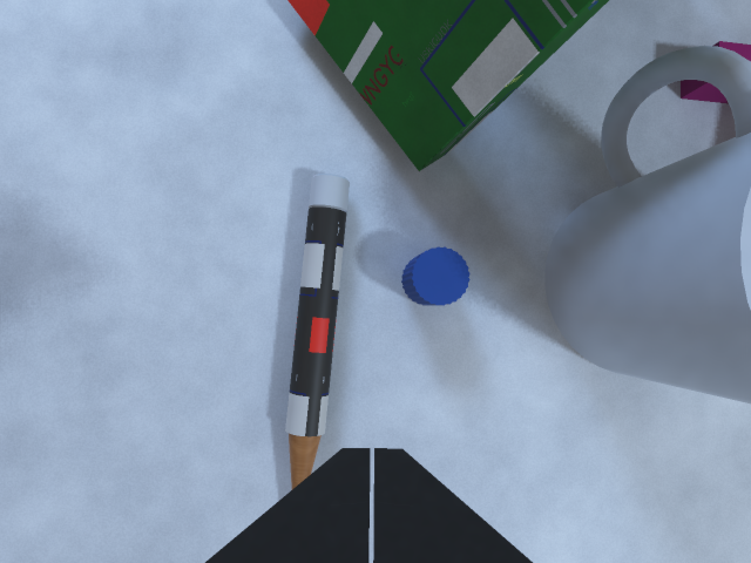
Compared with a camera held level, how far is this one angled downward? 84°
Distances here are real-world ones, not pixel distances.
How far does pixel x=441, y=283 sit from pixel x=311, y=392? 71 mm
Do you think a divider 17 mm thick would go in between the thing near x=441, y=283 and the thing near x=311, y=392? yes
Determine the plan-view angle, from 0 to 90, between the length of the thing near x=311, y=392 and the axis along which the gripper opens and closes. 85°
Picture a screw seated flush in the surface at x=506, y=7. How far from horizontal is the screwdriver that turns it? 29°
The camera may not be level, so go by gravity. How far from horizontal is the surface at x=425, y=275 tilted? 0°
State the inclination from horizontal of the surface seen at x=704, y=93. 90°
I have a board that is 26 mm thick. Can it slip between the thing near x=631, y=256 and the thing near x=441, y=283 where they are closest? yes
